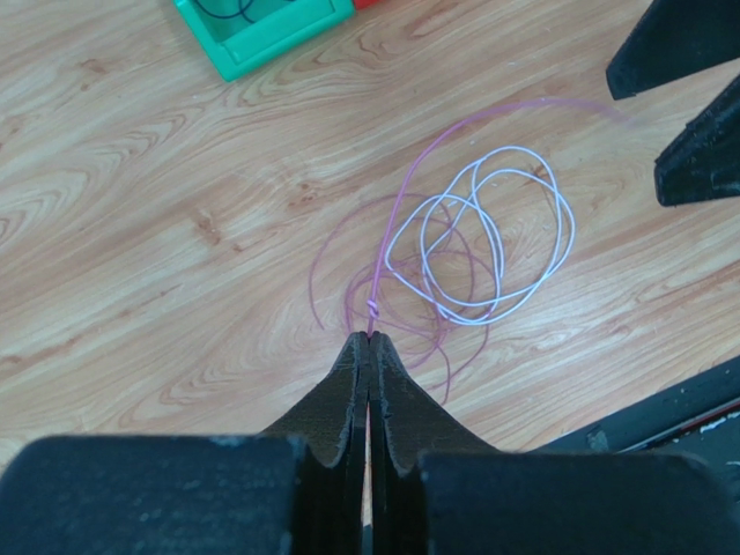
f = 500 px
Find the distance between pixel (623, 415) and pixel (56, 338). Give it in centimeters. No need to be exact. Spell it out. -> Forty-nine centimetres
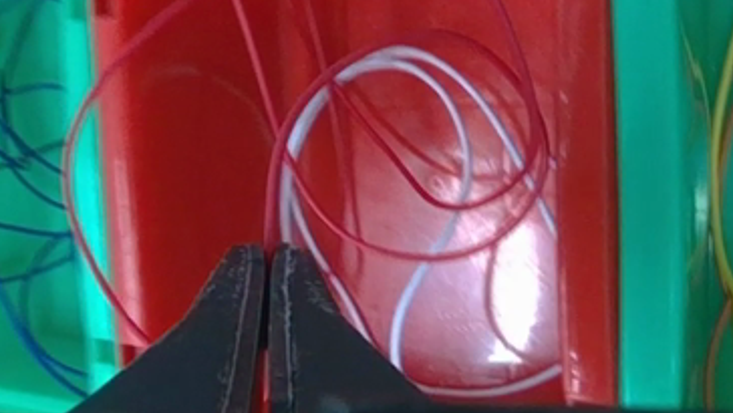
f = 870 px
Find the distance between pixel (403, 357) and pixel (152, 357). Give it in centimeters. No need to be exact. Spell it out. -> Eighteen centimetres
